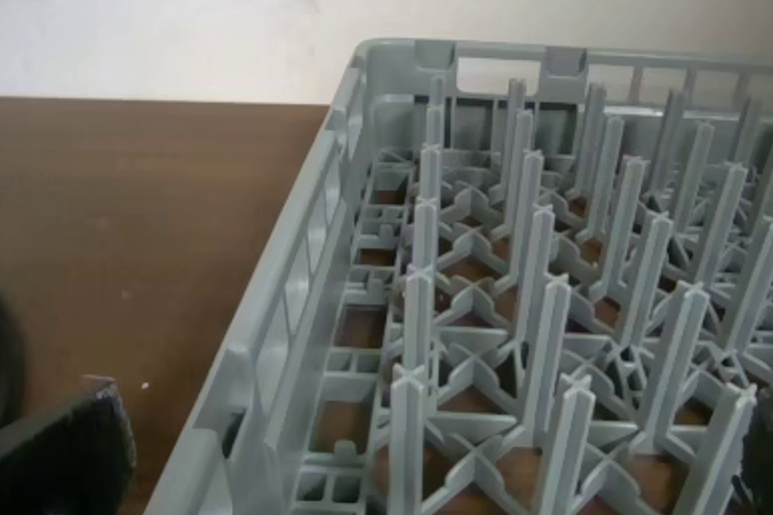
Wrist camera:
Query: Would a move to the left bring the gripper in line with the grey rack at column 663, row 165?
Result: No.
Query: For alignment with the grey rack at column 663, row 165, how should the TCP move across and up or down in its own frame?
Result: The gripper should go 15.9 cm to the right and 11.1 cm down.
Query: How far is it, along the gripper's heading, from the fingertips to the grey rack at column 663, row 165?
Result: Looks like 35.5 cm.
